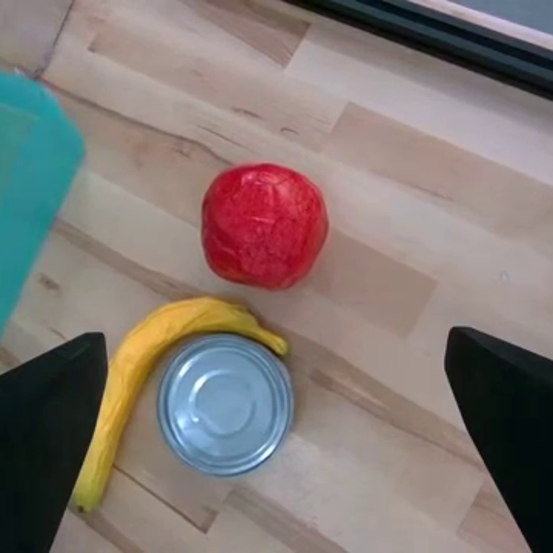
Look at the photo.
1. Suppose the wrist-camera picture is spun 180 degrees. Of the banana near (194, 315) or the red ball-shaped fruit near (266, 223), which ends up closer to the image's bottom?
the red ball-shaped fruit
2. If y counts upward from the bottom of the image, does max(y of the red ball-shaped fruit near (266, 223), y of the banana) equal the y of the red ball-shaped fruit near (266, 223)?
yes
